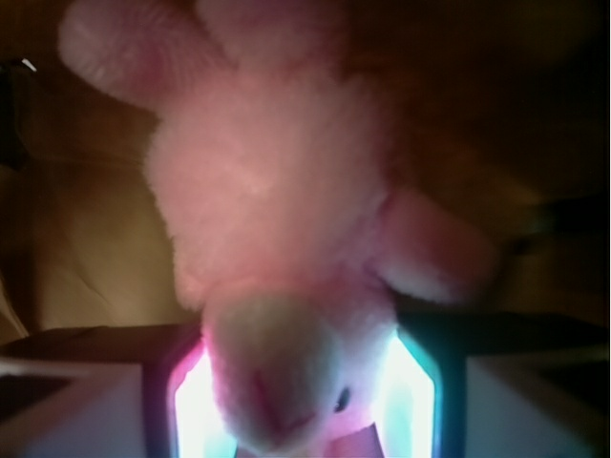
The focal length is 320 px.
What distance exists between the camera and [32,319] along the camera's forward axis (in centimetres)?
10.5
